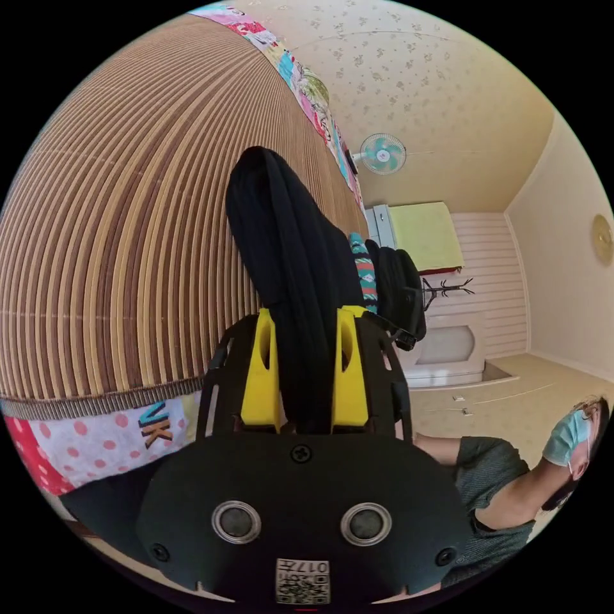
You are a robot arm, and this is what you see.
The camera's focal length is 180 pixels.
[request] What's the distance between pixel column 208, row 196 and pixel column 182, row 192 (m)? Tell me briefly.
[reply] Close to 0.038m.
[request] Estimate the distance that separates pixel column 215, row 307 and pixel column 197, row 187. Answer in m. Answer in a sentence.
[reply] It comes to 0.152m.
[request] Camera-to-pixel column 197, row 187 range (m)? Tell me briefly.
[reply] Approximately 0.161m.
